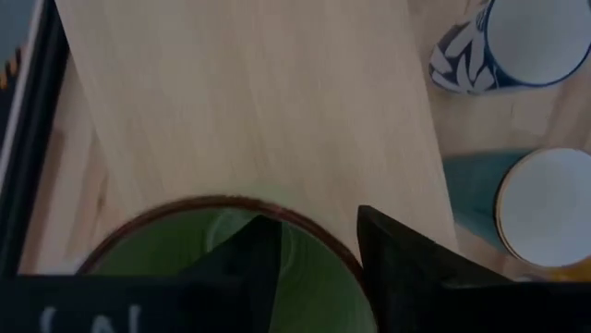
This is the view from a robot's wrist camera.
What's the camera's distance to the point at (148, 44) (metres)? around 0.156 metres
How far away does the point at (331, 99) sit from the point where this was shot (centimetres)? around 16.8 centimetres
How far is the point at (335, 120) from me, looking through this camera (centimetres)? around 16.9 centimetres
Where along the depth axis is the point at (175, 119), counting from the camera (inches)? around 6.3 inches
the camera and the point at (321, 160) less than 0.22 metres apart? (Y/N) Y
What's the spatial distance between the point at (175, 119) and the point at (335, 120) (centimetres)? around 8.7 centimetres
